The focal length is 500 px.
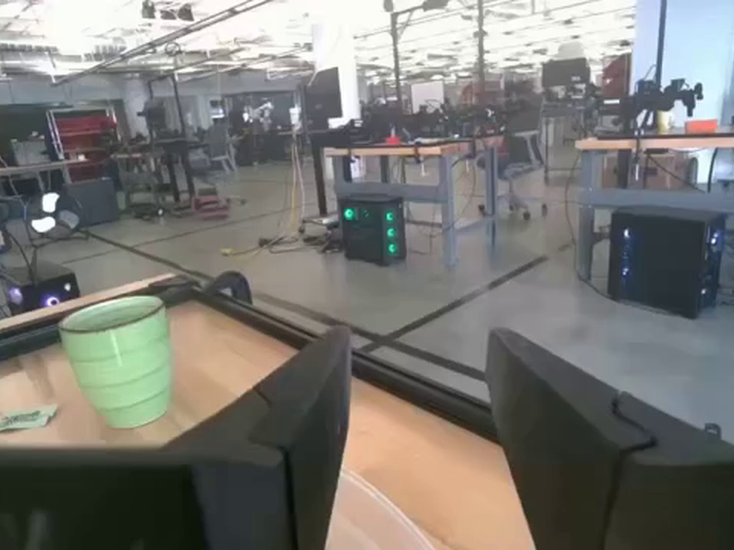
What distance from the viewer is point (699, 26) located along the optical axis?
3146mm

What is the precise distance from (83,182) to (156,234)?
0.806m

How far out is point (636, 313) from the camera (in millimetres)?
2572

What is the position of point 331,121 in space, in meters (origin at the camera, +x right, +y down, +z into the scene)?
(-0.320, -1.374, 4.441)

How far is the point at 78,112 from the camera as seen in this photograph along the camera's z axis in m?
4.442

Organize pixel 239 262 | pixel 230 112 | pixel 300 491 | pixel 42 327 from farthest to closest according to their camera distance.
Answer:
pixel 230 112, pixel 239 262, pixel 42 327, pixel 300 491

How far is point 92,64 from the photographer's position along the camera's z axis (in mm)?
4342

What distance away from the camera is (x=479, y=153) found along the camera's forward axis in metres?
3.838

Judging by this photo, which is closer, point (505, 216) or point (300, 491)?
point (300, 491)

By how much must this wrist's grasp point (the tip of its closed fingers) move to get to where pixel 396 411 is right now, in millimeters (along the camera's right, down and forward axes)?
(15, 103, 331)

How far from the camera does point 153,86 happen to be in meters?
4.576

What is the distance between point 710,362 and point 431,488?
2.214 metres

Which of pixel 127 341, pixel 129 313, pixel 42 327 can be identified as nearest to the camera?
pixel 127 341

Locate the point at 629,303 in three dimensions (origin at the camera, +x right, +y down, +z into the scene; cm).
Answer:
(144.5, 15.6, 270.6)

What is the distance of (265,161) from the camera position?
15.590 feet

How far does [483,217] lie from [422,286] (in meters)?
1.125

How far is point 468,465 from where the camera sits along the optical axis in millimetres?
365

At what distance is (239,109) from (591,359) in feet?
12.507

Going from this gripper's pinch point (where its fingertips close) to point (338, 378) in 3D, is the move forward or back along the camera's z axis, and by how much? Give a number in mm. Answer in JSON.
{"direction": "back", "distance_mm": 23}

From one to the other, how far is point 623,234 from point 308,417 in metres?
2.977

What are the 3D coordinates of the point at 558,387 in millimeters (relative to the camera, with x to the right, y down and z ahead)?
(30, 17, 76)

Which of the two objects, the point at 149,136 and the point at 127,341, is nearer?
the point at 127,341

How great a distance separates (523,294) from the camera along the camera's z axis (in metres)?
2.978

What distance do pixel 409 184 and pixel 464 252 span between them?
688 mm

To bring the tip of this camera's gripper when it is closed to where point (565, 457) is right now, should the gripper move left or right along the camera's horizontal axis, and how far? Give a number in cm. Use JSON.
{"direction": "right", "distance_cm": 1.7}

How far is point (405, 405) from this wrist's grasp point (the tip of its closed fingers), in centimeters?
35.5
